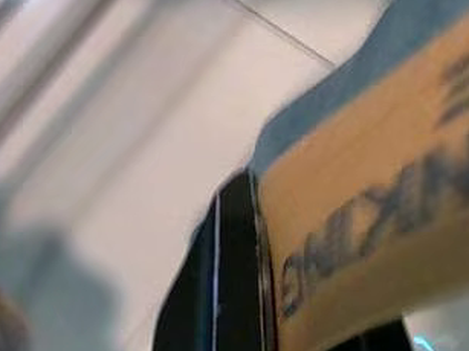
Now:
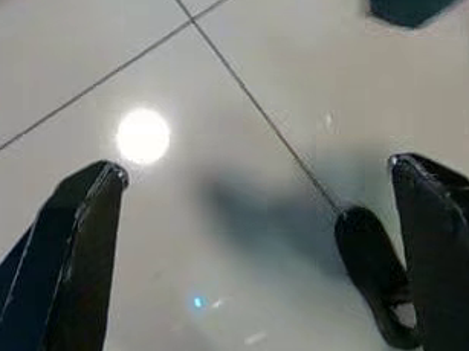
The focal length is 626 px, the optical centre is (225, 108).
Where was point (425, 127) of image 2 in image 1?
out of view
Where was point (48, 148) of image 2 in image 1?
hidden
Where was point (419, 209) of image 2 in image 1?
on the gripper
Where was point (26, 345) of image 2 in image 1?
on the gripper
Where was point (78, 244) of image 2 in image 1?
on the gripper
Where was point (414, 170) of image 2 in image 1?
on the gripper
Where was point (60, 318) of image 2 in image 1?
on the gripper
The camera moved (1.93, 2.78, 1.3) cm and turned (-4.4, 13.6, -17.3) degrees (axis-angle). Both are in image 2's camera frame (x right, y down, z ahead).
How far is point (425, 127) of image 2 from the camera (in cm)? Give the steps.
In image 1: out of view, so can't triangulate
Depth ≈ 82.9 cm
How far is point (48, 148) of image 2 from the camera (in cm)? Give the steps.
In image 1: hidden, so can't triangulate
Depth ≈ 76.3 cm
